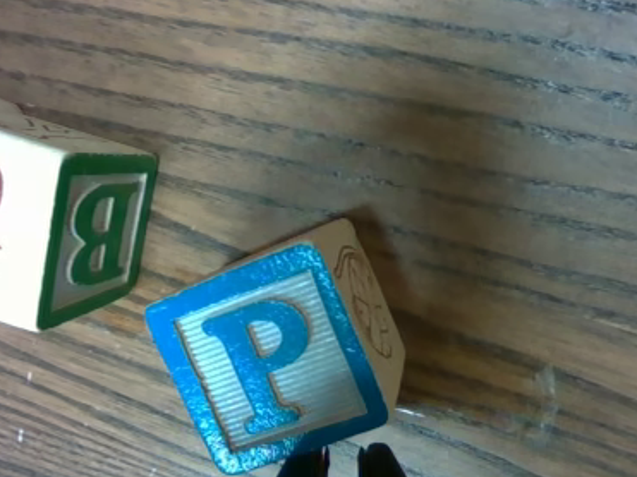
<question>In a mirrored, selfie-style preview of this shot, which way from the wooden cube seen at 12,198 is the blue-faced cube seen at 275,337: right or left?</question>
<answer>Left.</answer>
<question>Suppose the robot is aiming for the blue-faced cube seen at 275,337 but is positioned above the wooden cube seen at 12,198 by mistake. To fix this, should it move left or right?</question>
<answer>Right.</answer>
